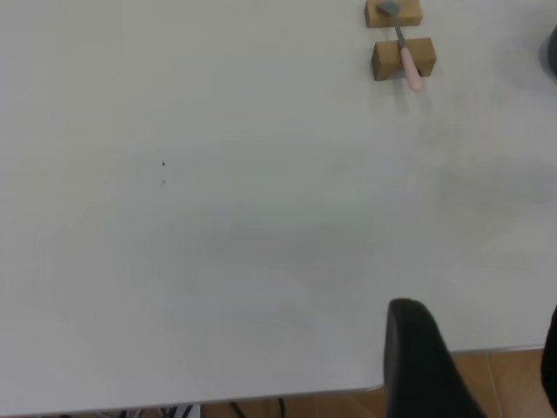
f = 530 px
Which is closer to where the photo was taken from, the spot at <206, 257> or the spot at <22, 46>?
Going with the spot at <206, 257>.
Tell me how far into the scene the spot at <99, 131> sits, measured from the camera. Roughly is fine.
I'd say 56 cm.
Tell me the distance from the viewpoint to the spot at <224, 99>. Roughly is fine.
Estimated at 58 cm.
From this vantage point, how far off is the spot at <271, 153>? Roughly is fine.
The depth is 55 cm.
